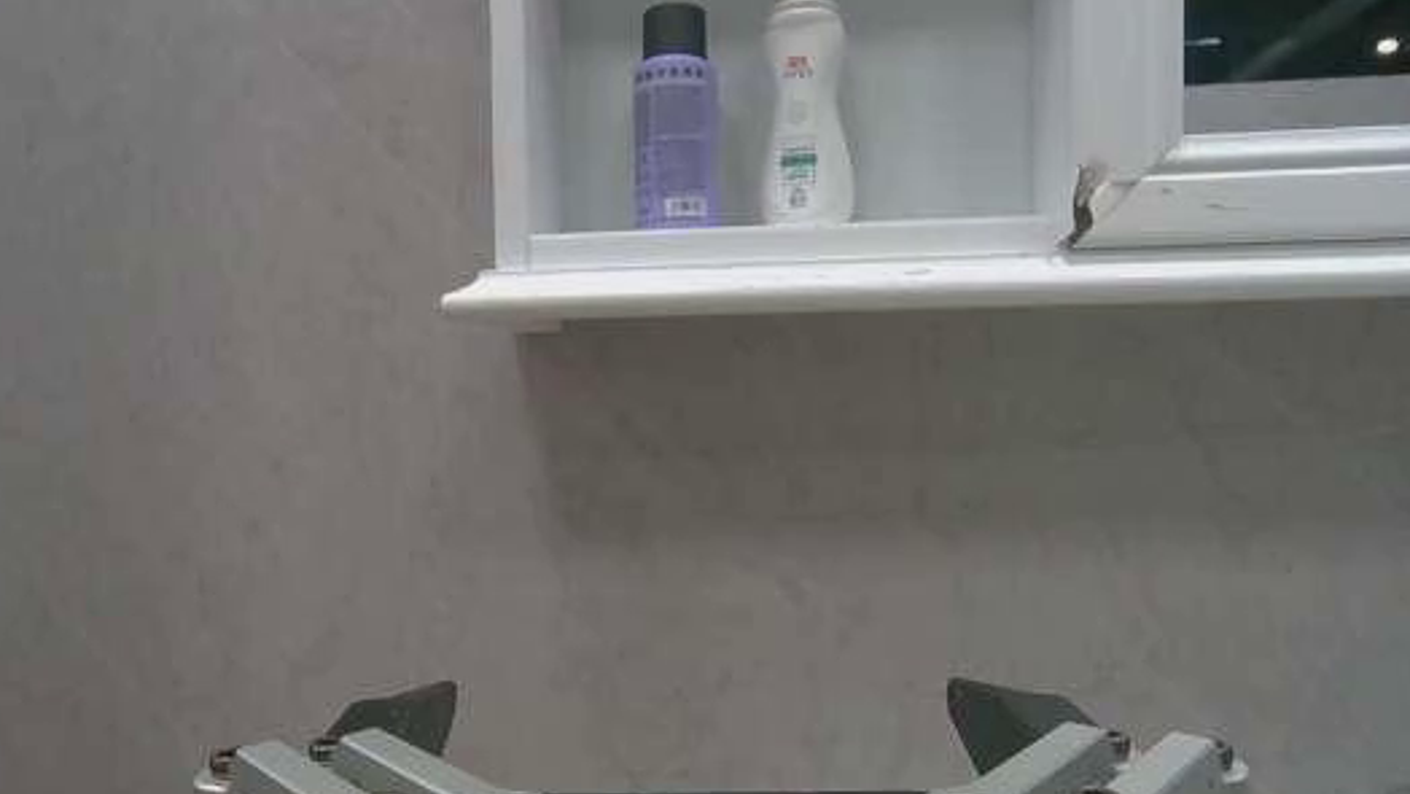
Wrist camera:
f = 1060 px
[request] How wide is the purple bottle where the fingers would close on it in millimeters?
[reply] 44 mm
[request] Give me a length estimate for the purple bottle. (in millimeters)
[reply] 121 mm
